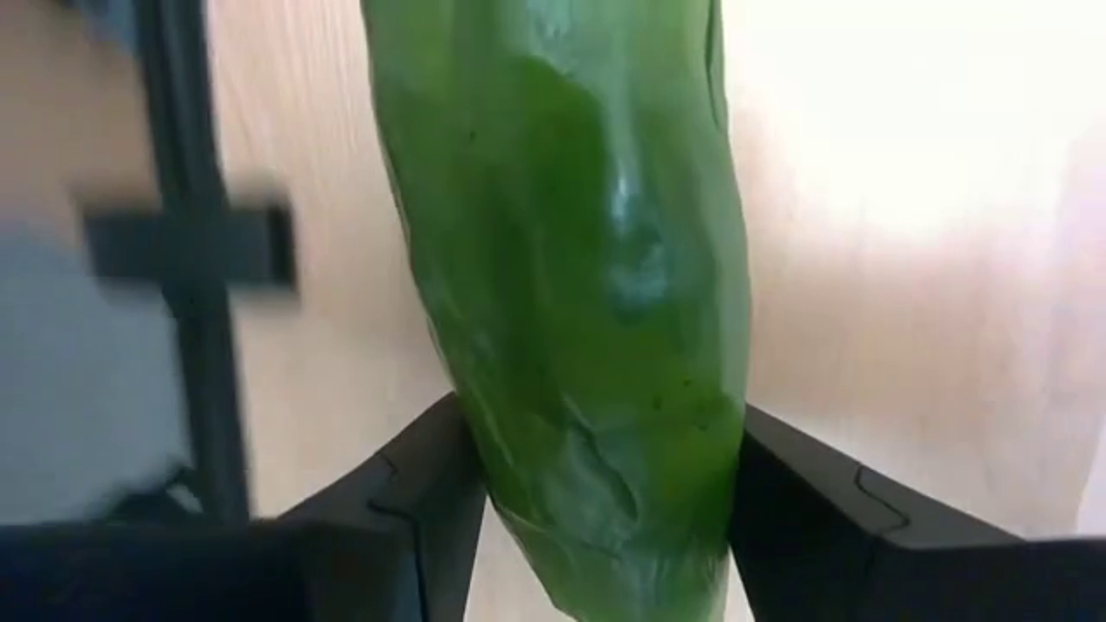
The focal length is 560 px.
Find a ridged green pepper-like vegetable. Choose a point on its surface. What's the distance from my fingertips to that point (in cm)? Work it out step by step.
Where the fingertips would meet: pixel (612, 408), depth ≈ 10.9 cm
Ridged green pepper-like vegetable: pixel (550, 101), depth ≈ 5.7 cm
Forward = object depth − fingertip depth = 5.7 − 10.9 = -5.2 cm
Right of the fingertips ≈ -1.1 cm
Down from the fingertips ≈ -4.0 cm
Straight-line distance = √(forward² + right² + down²) = √((-5.2)² + (-1.1)² + (-4.0)²) = 6.7 cm
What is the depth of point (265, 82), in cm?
12.4
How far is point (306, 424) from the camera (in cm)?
14.3
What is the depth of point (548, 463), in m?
0.077
